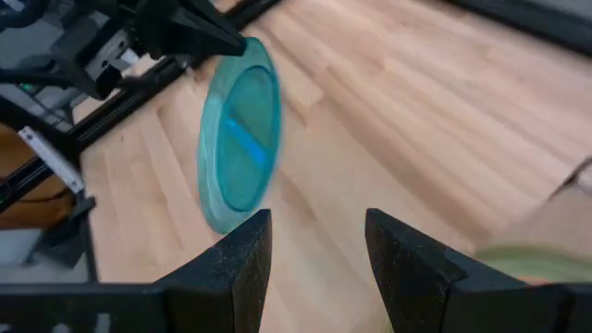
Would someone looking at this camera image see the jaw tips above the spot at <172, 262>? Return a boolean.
True.
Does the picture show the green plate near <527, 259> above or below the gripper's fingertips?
In the picture, the green plate near <527, 259> is below the gripper's fingertips.
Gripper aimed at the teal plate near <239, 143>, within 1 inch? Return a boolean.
false
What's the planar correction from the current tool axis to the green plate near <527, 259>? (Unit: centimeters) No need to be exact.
Go 12 centimeters to the right and 5 centimeters down.
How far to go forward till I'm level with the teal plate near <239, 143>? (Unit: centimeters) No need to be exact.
Roughly 14 centimeters ahead of the tips.
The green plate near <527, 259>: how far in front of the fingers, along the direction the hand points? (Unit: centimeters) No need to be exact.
Close to 5 centimeters.
